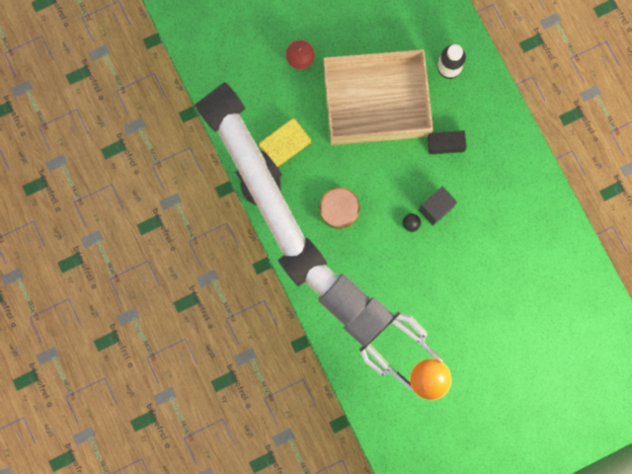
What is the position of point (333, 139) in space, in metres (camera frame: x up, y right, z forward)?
(0.206, 0.037, 2.459)

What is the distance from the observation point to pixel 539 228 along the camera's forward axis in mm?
2477

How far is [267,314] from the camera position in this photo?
3098 mm

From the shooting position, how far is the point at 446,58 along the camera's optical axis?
96.36 inches

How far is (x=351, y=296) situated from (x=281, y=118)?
51.1cm

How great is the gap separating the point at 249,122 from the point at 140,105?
768mm

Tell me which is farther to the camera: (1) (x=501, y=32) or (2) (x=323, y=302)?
(1) (x=501, y=32)

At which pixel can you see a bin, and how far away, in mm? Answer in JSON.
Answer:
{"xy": [377, 97], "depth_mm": 2519}

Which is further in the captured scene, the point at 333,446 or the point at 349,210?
the point at 333,446

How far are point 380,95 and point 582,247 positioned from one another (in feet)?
1.778

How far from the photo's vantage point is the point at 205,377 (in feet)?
10.068

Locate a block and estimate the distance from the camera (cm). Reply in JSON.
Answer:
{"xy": [437, 205], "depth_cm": 241.4}

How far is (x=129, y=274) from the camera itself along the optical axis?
3113mm

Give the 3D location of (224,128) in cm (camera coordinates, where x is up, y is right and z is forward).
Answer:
(20.1, -17.0, 215.6)

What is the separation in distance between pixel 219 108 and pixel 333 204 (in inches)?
16.16

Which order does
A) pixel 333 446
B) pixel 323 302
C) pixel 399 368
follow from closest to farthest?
pixel 323 302 < pixel 399 368 < pixel 333 446

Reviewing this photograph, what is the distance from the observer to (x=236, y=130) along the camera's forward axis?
7.073 ft

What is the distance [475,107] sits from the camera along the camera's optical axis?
2.520 m

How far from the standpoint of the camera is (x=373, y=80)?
99.42 inches
